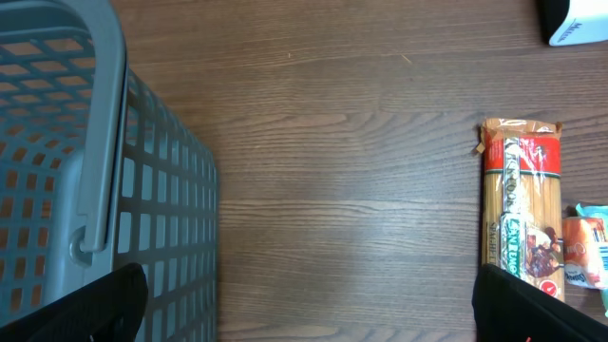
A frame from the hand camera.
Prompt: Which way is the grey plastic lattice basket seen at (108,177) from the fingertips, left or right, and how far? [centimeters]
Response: Left 10.1cm

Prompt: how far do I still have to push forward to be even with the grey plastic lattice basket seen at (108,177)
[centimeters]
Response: About 7.1cm

